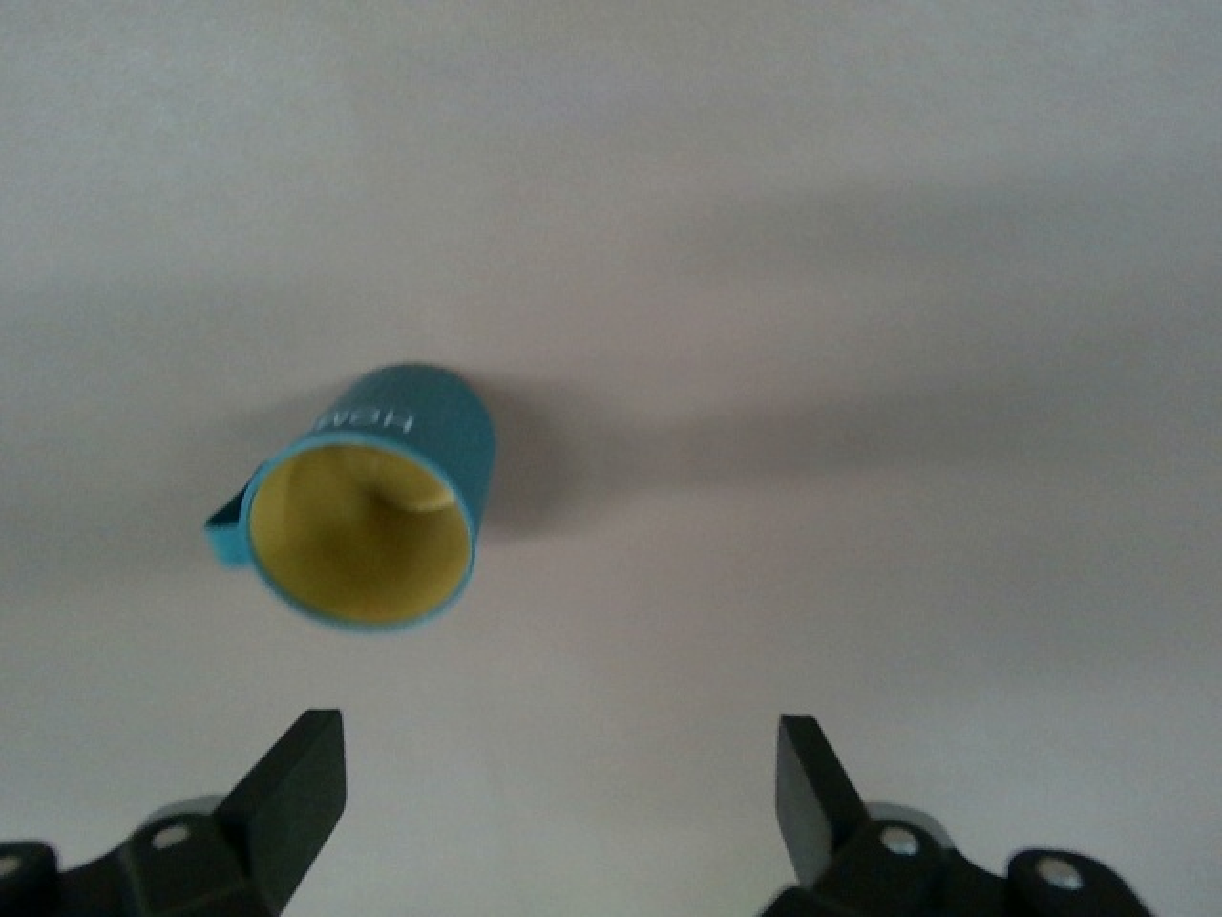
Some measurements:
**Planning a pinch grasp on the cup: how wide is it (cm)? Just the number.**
7.9

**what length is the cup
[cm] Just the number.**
11.5

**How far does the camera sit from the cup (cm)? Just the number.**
34.9

